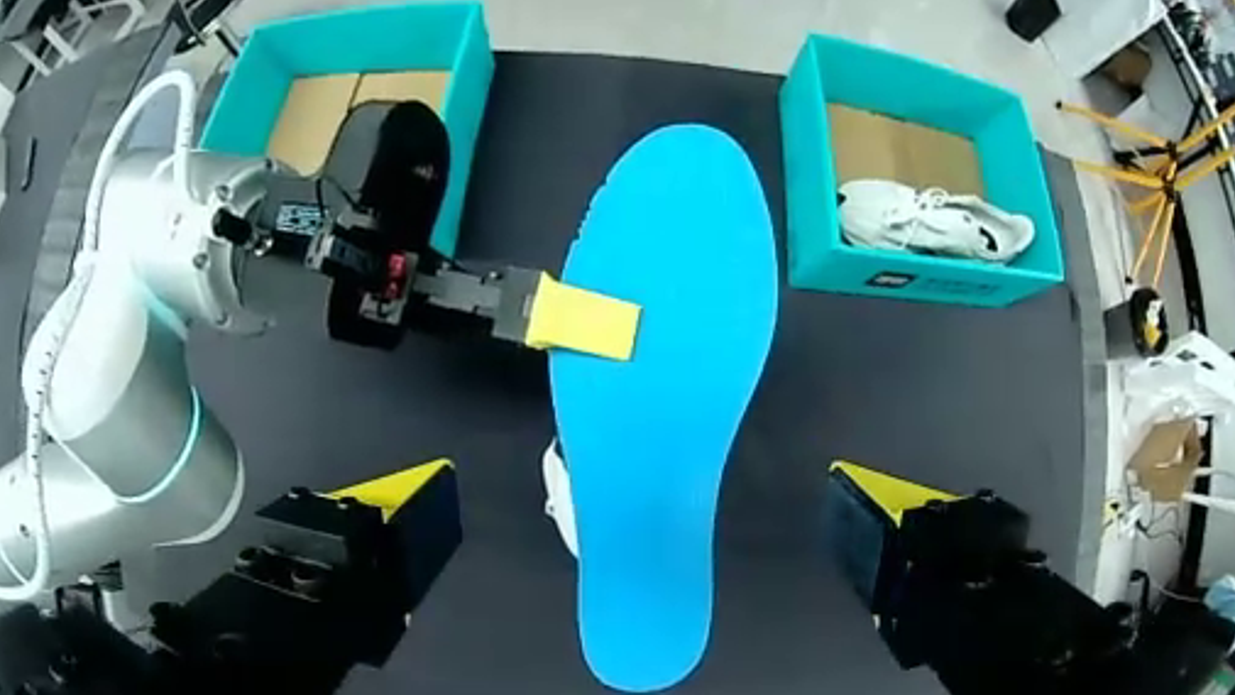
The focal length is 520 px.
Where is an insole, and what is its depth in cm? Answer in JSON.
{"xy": [673, 238], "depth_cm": 20.6}
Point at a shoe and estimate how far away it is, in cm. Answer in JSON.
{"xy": [886, 214], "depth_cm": 57.3}
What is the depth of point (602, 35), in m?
1.650
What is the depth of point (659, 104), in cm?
67.8
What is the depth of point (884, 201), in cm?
58.3
